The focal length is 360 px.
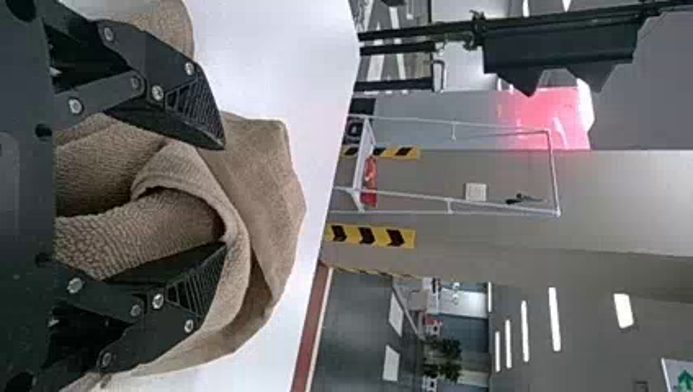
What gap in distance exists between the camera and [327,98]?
655 millimetres

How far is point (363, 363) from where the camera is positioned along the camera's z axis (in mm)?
4532

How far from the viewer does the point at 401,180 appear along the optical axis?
2.41m

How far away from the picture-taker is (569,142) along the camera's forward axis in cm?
230.1

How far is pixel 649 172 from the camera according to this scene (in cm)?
204.5

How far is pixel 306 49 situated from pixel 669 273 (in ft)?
8.10

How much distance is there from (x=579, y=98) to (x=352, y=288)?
9.095 ft

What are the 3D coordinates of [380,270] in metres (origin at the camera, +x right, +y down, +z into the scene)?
(0.225, 0.606, 2.836)

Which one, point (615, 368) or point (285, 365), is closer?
point (285, 365)

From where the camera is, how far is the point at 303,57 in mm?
552

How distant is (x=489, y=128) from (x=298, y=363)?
7.027 ft

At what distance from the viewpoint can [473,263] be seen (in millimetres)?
2374

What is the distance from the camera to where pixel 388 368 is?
246.66 inches

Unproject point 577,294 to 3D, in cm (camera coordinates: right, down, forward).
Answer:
(306.3, 136.2, 477.1)

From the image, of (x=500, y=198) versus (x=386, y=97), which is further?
(x=386, y=97)

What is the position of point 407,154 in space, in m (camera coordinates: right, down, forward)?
(0.393, -0.283, 2.501)

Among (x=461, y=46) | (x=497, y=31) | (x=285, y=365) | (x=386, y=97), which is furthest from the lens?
(x=461, y=46)

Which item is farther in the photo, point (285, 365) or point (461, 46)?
point (461, 46)

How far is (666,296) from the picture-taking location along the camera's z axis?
2310 millimetres

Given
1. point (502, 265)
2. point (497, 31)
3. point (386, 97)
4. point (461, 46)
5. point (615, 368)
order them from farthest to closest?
point (461, 46) > point (615, 368) > point (386, 97) > point (502, 265) > point (497, 31)

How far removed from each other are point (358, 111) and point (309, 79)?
7.461 ft

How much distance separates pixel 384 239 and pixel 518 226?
0.80 m

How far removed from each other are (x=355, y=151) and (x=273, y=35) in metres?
2.15
